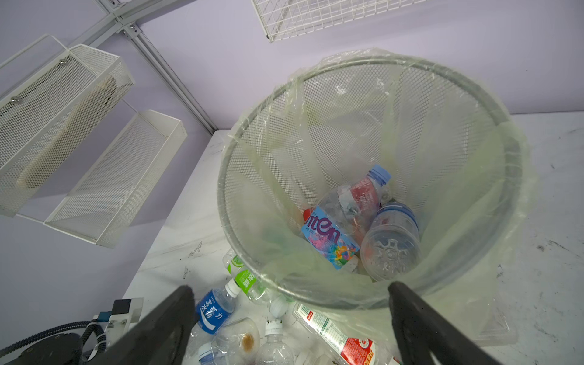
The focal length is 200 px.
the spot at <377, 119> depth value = 29.5 centimeters
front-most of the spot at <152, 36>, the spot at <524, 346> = The spot at <524, 346>
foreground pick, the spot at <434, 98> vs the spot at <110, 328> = The spot at <434, 98>
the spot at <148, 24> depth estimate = 55.1 centimeters
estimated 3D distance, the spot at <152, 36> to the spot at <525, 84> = 89.7 centimeters
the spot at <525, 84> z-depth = 40.9 centimeters
